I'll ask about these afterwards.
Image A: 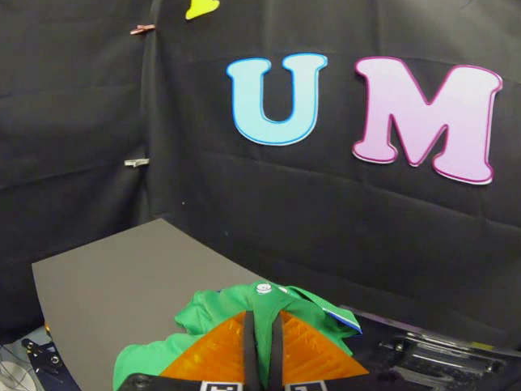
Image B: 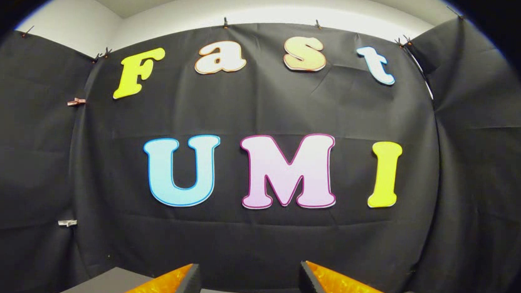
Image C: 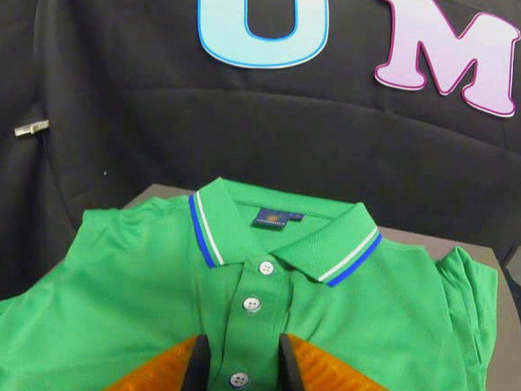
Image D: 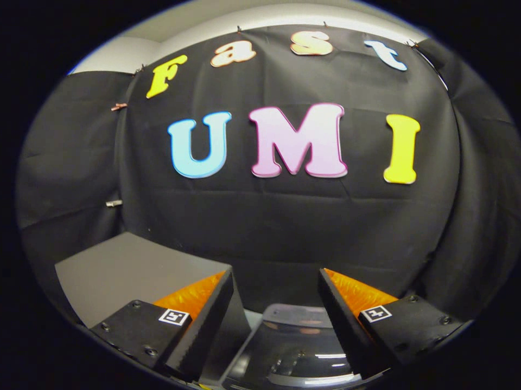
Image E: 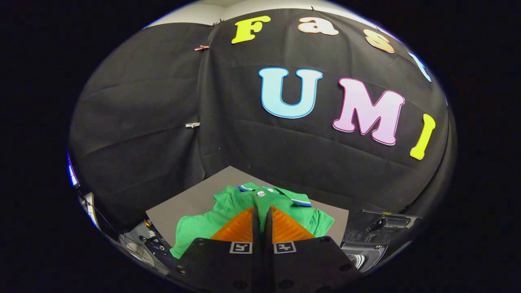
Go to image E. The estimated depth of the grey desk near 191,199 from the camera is 276 mm.
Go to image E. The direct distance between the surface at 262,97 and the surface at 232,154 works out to 517 mm.
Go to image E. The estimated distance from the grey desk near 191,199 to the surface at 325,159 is 673 mm.
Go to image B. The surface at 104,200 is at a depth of 707 mm.
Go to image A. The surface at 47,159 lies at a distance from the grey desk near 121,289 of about 762 mm.
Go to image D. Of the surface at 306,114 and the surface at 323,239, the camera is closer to the surface at 306,114.
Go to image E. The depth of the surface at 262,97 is 665 mm.
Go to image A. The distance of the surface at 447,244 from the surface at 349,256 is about 319 mm.
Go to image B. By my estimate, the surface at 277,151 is 768 mm from the camera.
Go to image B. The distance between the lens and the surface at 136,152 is 753 mm.
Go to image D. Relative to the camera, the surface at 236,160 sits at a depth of 692 mm.
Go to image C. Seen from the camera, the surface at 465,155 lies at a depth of 603 mm.
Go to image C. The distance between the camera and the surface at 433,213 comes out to 716 mm.
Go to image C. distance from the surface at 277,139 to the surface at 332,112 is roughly 151 mm
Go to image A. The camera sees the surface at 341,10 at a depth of 494 mm.
